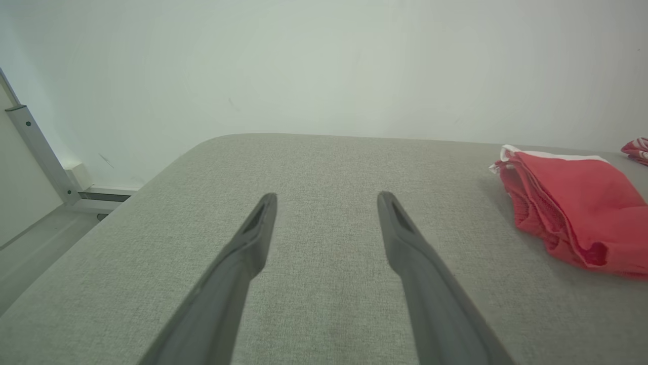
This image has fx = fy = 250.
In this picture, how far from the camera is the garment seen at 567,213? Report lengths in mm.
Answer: 212 millimetres
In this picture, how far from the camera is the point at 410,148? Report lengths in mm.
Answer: 430 millimetres
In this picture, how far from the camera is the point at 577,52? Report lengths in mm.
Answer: 519 millimetres
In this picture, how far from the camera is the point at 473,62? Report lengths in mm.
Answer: 551 millimetres
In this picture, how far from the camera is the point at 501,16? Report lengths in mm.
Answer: 501 millimetres
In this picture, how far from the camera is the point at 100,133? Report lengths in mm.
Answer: 705 millimetres
